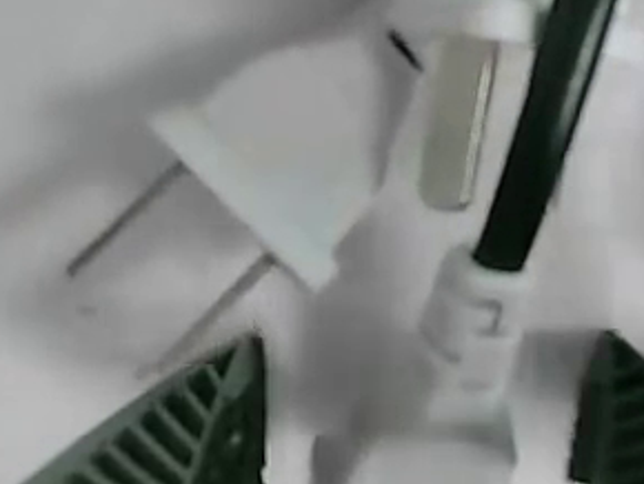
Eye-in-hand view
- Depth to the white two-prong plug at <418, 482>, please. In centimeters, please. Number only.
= 11.1
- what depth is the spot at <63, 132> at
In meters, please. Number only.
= 0.110
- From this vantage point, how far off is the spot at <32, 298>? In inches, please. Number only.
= 4.6
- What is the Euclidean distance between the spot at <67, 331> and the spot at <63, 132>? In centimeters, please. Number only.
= 2.4
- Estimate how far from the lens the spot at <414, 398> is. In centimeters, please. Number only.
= 11.0
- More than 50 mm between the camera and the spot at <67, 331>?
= yes
